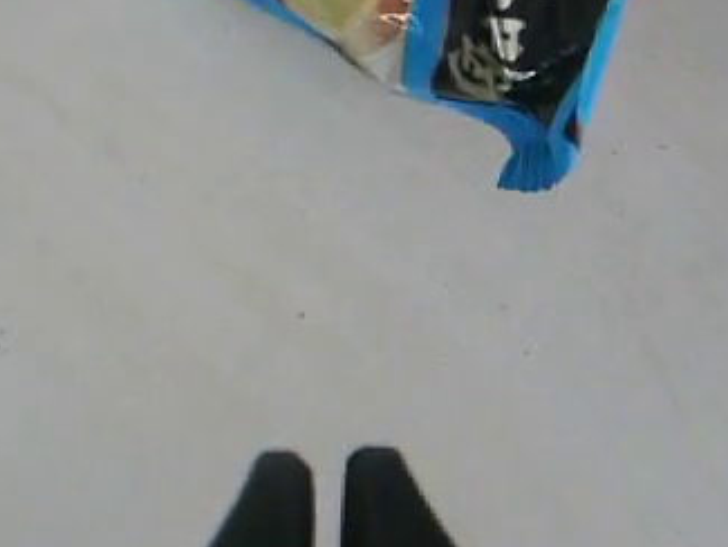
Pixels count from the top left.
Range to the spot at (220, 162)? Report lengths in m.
Looks like 0.315 m.
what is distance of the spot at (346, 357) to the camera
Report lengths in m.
0.311 m, roughly.
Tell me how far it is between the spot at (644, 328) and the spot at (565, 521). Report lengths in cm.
5.6 cm or so.
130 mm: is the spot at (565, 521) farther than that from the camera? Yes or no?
Yes
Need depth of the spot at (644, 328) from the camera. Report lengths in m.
Roughly 0.299 m from the viewpoint.
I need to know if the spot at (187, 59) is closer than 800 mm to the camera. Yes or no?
Yes
